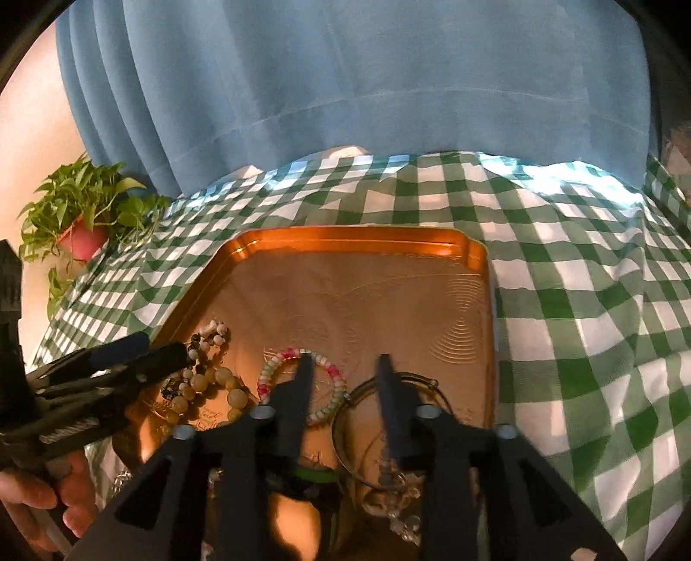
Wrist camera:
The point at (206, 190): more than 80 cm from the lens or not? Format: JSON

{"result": false}

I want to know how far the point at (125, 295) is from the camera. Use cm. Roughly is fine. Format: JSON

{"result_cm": 30}

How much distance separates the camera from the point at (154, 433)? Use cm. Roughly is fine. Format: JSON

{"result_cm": 14}

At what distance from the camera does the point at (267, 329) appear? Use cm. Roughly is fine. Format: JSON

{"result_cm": 19}

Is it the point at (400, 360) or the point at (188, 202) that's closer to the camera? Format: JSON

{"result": "point at (400, 360)"}

